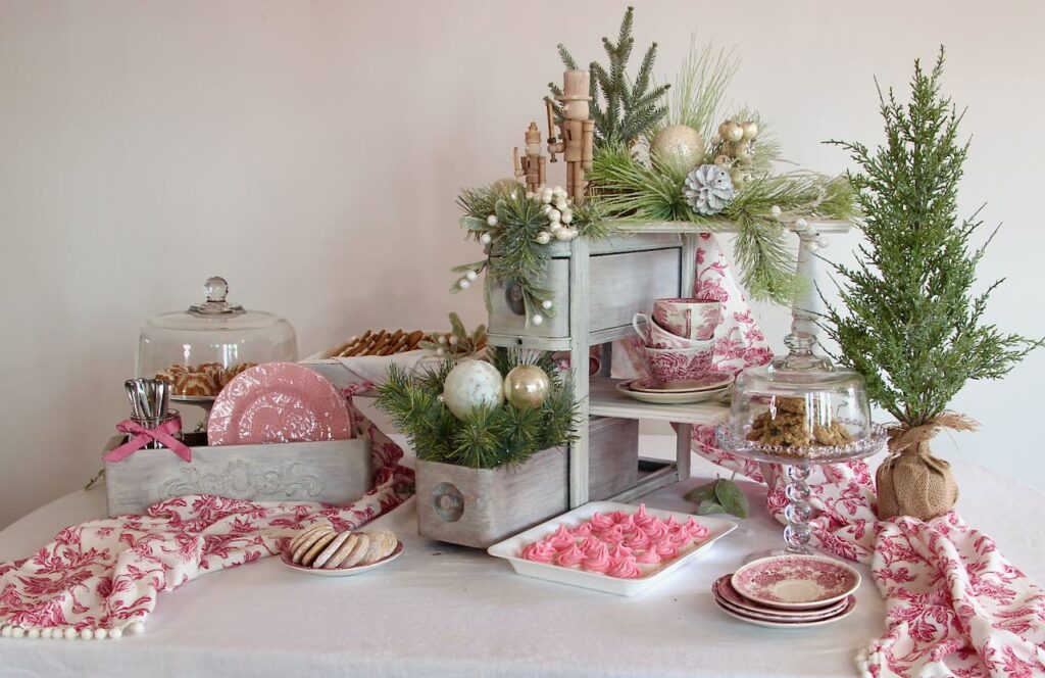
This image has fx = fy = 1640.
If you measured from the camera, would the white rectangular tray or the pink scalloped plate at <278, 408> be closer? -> the white rectangular tray
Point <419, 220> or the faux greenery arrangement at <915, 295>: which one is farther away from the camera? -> point <419, 220>
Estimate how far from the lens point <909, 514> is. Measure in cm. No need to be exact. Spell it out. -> two hundred twelve centimetres
